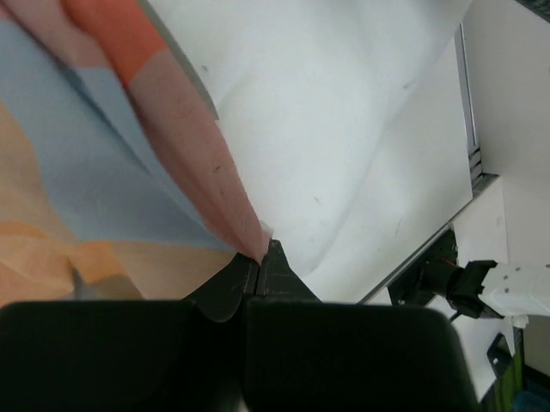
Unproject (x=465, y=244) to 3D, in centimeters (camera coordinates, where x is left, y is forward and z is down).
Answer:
(-40.1, 70.6, 7.4)

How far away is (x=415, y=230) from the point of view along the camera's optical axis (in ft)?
1.995

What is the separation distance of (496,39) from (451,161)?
229mm

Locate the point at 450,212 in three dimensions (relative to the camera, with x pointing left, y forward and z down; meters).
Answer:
(-0.346, 0.662, 0.006)

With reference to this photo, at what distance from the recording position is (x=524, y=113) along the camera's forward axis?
63.1 centimetres

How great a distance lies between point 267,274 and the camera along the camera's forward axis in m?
0.099

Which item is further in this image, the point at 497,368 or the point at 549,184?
the point at 497,368

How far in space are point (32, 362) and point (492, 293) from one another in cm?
58.4

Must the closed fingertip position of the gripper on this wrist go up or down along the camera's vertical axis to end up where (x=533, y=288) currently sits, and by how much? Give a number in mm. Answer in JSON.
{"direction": "down", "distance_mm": 88}

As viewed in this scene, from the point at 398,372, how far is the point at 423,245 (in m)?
0.660

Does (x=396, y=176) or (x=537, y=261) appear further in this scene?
(x=537, y=261)

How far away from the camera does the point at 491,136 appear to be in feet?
2.297

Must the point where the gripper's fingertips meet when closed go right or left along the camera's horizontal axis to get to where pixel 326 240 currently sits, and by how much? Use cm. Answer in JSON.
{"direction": "right", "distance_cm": 8.0}

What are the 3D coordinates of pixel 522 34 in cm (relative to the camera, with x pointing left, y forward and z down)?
(-42.2, 57.1, -29.8)

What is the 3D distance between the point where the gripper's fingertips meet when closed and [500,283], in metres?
0.484

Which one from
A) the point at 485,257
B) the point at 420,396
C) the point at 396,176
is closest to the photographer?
the point at 420,396

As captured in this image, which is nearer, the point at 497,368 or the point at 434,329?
the point at 434,329

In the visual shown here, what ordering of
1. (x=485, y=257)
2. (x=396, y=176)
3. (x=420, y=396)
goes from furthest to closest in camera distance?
(x=485, y=257) → (x=396, y=176) → (x=420, y=396)

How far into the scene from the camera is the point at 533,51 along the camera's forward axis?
572 millimetres

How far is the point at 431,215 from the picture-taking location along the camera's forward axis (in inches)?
24.68

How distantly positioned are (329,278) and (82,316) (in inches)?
19.60

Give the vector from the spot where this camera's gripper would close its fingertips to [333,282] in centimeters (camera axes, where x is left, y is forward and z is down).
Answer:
(-9.5, 36.9, 9.7)

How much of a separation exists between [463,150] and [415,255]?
226 mm

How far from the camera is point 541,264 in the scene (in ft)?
2.526

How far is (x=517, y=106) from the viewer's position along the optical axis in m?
0.634

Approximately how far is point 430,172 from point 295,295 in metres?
0.590

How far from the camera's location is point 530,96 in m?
0.609
